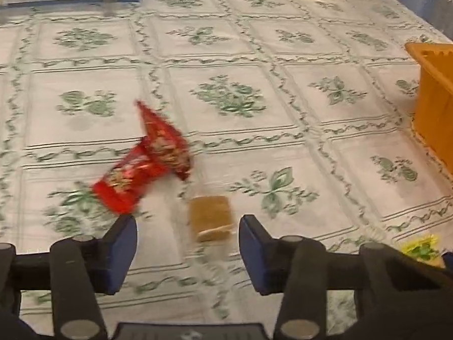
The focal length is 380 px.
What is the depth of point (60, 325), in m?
0.060
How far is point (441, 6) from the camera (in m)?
0.974
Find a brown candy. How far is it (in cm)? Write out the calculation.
Pixel: (210, 219)
Edges: (209, 195), (213, 241)
Span in pixels = sqrt((213 - 209)**2 + (241 - 195)**2) = 46 px
True span ~ 2.3 cm
Depth = focal length * true span / span in pixels = 380 * 2.3 / 46 = 19.0 cm
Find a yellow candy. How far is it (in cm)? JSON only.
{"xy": [422, 248], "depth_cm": 16.6}
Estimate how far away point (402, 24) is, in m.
0.440
